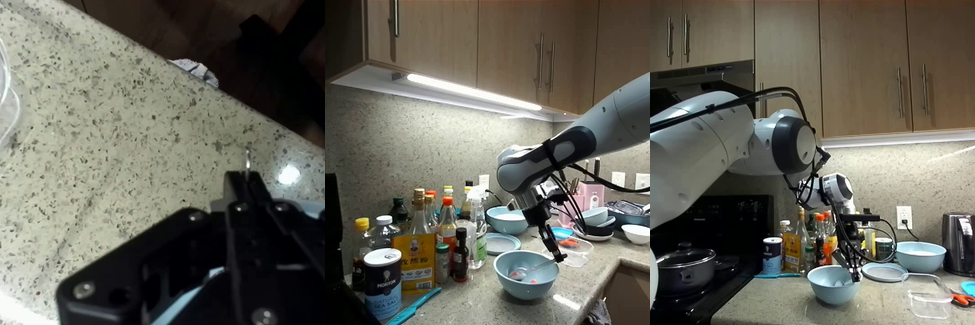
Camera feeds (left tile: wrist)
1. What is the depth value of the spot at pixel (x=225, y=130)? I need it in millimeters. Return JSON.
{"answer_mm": 267}
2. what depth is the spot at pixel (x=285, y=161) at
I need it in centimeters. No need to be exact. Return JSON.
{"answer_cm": 27}
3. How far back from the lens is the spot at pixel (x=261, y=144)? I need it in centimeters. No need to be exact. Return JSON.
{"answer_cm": 27}
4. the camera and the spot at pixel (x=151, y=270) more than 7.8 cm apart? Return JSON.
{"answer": true}
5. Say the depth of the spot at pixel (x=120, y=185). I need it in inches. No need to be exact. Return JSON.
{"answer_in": 10}
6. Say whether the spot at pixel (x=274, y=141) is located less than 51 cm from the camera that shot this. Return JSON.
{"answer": true}
